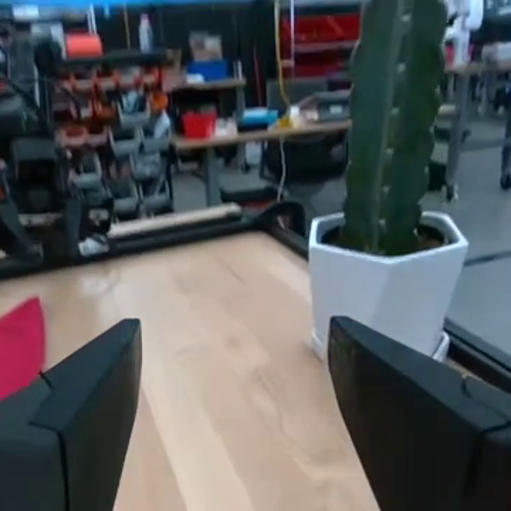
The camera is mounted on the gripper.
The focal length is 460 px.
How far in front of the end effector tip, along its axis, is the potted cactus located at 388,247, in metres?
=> About 0.283 metres.
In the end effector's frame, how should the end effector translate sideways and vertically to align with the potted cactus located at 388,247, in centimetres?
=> It's 16.3 centimetres to the right and 7.6 centimetres down.
